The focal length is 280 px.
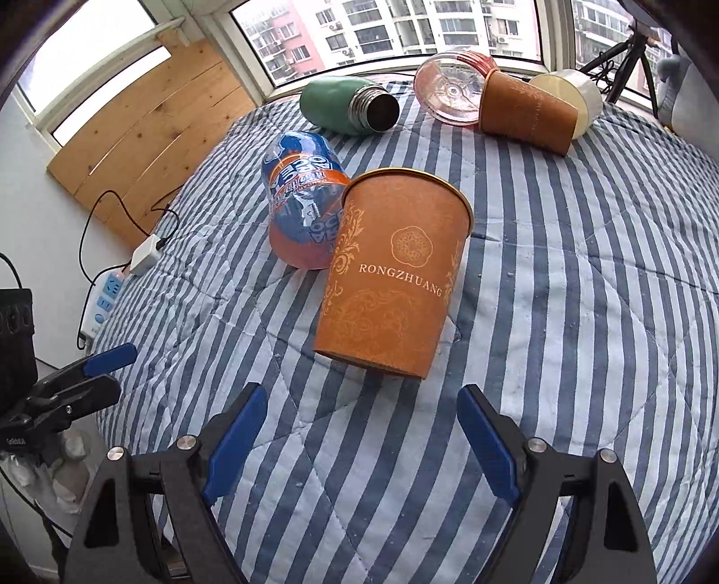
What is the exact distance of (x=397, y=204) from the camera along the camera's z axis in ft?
0.35

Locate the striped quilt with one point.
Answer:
(561, 314)

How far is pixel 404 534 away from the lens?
104 millimetres

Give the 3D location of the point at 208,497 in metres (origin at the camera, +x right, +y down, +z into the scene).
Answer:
(-0.040, 0.049, 0.052)

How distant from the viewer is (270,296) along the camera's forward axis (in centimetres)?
19.7

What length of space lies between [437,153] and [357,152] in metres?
0.09

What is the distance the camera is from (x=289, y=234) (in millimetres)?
155

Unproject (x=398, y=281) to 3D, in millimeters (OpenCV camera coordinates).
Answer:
(14, -11, 103)

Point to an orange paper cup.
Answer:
[396,274]

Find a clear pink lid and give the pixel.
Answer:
(449, 90)

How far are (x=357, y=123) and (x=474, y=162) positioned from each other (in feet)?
0.42

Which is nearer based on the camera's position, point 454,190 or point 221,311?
point 454,190

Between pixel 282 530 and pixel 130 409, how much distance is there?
211 mm

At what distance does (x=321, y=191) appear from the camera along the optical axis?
5.67 inches

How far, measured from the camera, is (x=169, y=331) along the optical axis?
228mm

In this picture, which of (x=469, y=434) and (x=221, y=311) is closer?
(x=469, y=434)

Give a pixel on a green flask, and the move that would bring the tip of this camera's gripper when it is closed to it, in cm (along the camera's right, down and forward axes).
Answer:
(346,107), offset (-1.5, -24.7, 10.0)

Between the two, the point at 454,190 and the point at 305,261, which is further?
the point at 305,261

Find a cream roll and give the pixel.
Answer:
(571, 94)

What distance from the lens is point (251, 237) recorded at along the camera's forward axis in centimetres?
23.7

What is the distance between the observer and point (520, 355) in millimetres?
127
